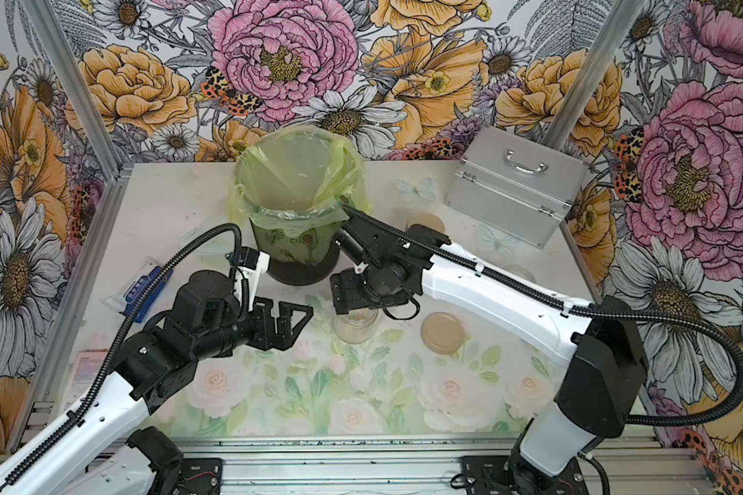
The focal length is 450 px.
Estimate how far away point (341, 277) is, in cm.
74.0
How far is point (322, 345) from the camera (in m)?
0.91
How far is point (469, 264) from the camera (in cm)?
54.0
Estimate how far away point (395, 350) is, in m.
0.91
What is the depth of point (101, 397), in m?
0.50
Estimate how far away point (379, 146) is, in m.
1.24
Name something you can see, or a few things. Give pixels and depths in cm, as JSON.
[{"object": "green plastic bin liner", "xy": [299, 181], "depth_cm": 94.1}, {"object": "aluminium base rail", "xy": [383, 491], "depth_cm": 74.7}, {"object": "silver metal case", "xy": [522, 187], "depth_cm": 98.4}]
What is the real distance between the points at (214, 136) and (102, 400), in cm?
82.1
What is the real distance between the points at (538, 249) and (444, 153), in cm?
36.1
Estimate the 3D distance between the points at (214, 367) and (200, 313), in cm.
38.5
